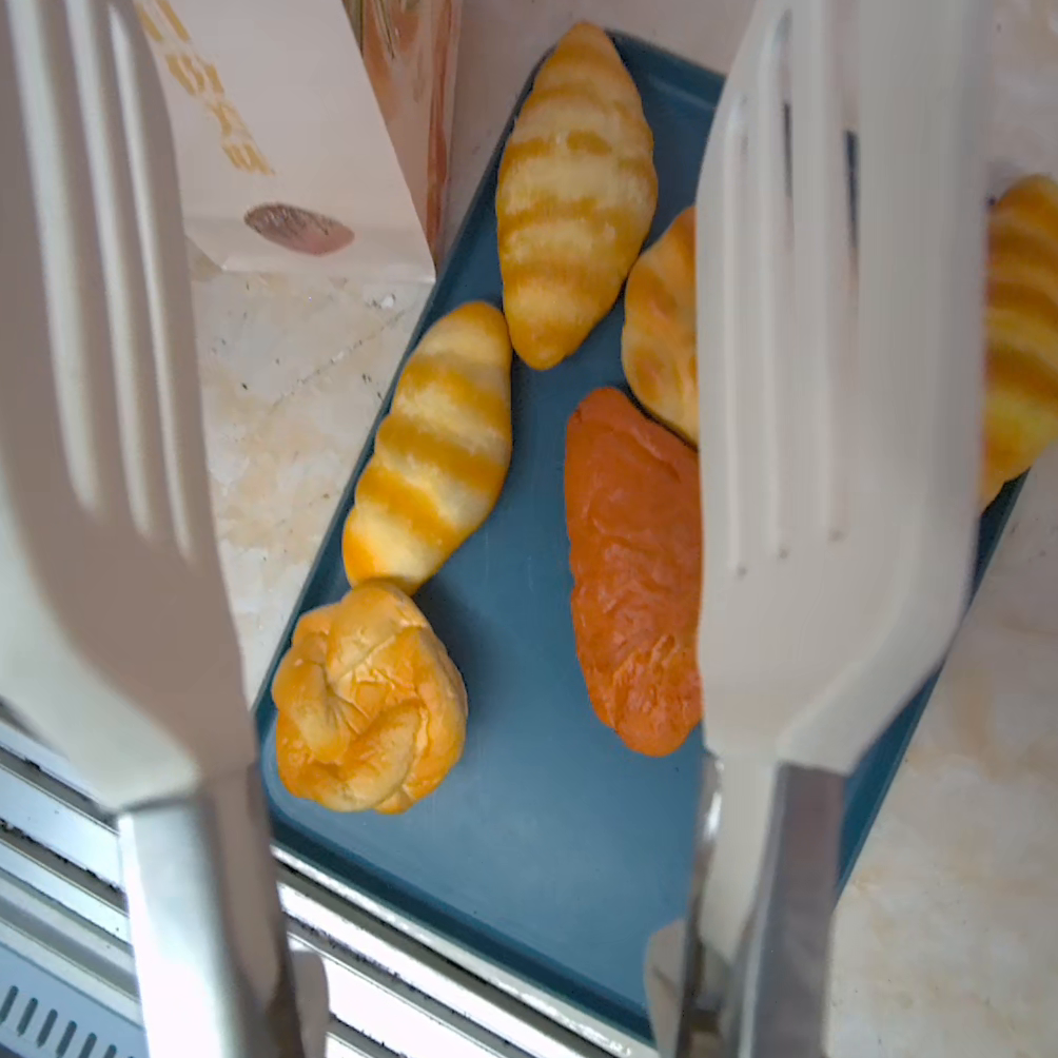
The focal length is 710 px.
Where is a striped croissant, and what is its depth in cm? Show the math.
Location: (1033, 366)
Edge pixels: (1030, 464), (1038, 175)
Apparent size = √((1038 - 1030)² + (464 - 175)²) = 289 px
True size ≈ 11.5 cm
Depth = focal length · true size / apparent size = 710 · 11.5 / 289 = 28.3 cm
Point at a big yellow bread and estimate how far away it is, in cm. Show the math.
Location: (576, 177)
Edge pixels: (496, 196), (655, 196)
Apparent size = 655 - 496 = 159 px
True size ≈ 6.6 cm
Depth = focal length · true size / apparent size = 710 · 6.6 / 159 = 29.5 cm
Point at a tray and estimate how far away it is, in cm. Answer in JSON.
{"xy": [541, 858], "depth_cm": 32.6}
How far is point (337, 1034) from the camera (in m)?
0.334
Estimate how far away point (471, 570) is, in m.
0.329
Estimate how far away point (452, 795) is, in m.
0.329
